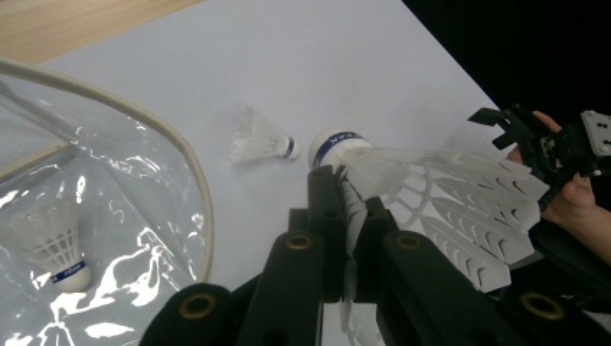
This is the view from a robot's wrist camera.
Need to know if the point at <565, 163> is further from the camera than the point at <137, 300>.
Yes.
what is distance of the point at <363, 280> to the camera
The range from the camera to the point at <363, 280> is 81mm.
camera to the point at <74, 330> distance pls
From the viewpoint of this photo, the point at <74, 330> is 272mm away.
